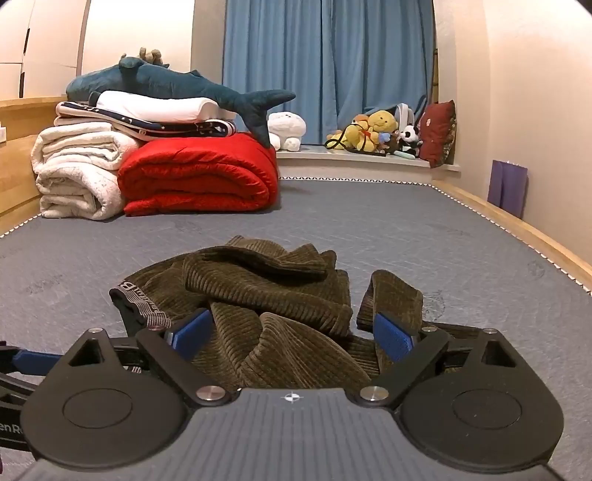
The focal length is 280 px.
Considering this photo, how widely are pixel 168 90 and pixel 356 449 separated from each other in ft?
4.192

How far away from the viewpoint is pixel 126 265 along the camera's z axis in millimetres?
578

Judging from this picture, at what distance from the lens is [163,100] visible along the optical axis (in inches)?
35.71

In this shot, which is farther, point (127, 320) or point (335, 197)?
point (335, 197)

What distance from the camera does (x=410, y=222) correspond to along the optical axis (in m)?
0.853

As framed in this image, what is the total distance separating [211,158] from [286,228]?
13.29 inches

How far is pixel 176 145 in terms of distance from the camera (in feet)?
2.795

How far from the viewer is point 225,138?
0.934m

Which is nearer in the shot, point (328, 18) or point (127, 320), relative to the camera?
point (127, 320)

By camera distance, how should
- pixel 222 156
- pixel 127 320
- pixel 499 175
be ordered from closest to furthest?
pixel 127 320, pixel 222 156, pixel 499 175

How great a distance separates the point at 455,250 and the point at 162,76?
1.295 m

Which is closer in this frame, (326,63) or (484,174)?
(484,174)

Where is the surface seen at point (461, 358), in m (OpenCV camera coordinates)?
(0.053, 0.035, 0.071)

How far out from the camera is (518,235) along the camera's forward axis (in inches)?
28.31

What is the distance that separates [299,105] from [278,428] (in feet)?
7.058

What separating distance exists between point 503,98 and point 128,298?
72.99 inches

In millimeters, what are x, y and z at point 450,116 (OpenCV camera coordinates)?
(850, -716, 1207)

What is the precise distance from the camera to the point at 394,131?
1.512m

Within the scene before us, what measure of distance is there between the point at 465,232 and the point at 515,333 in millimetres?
517

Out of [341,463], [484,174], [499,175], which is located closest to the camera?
[341,463]

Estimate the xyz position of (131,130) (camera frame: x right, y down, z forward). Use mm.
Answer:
(-653, -474, 900)

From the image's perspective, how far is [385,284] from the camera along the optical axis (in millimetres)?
383

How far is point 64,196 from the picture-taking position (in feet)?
2.898
